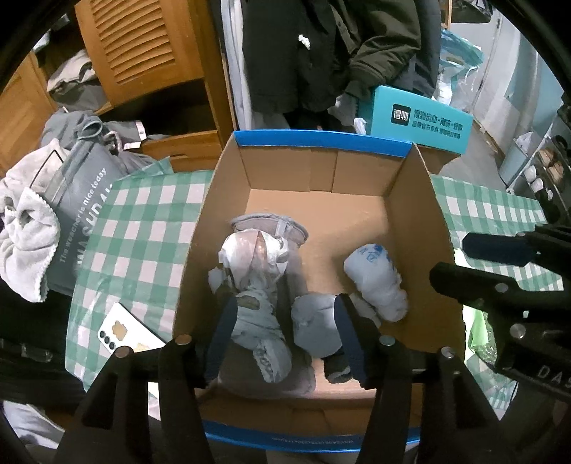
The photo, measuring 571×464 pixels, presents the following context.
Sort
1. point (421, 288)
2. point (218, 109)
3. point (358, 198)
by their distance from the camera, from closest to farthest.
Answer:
1. point (421, 288)
2. point (358, 198)
3. point (218, 109)

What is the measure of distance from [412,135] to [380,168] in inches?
12.78

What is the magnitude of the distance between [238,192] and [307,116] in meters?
0.65

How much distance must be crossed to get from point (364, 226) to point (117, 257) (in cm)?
40.1

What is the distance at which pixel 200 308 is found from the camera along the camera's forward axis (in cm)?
17.8

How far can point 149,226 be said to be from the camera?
32.1 centimetres

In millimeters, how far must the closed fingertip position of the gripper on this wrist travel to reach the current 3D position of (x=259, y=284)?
62

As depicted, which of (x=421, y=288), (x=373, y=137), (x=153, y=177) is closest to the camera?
(x=421, y=288)

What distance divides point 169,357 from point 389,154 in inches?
11.19

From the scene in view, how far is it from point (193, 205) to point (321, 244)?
8.35 inches

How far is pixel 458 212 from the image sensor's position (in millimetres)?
304

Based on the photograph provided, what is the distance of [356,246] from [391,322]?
112 mm

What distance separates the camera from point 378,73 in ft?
1.13

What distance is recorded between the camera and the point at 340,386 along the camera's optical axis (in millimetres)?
203

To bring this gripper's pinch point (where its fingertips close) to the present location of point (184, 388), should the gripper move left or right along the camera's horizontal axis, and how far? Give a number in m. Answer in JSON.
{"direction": "left", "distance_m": 0.030}

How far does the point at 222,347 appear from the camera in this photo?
8.4 centimetres

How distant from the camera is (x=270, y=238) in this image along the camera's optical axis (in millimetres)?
212

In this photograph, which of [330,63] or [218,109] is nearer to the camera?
[330,63]

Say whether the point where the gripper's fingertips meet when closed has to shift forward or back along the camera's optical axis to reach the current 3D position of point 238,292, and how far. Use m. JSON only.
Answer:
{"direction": "forward", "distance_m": 0.057}

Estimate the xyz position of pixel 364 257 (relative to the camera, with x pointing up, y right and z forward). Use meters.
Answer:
(-0.018, 0.086, 0.224)

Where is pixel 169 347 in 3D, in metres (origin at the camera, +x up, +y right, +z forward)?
(-0.040, -0.043, 0.068)

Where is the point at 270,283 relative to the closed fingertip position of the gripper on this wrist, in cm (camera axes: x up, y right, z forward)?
(-0.5, -1.2, 6.8)

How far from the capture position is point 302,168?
281 mm

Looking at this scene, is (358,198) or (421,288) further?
(358,198)

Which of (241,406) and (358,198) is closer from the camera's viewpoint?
(241,406)

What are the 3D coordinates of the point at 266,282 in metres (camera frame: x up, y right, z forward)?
(-0.038, -0.016, 0.194)

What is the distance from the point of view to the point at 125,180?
36.0 centimetres
